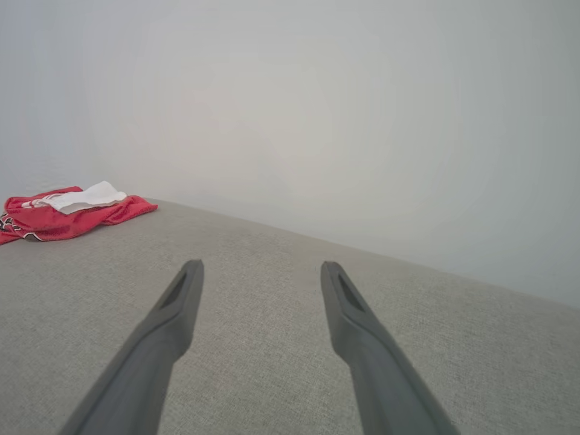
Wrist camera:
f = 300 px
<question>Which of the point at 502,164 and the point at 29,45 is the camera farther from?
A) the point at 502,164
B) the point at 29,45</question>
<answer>B</answer>
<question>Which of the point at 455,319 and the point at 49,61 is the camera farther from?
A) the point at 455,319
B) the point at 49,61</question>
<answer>B</answer>
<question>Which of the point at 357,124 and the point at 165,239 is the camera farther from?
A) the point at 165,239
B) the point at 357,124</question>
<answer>B</answer>
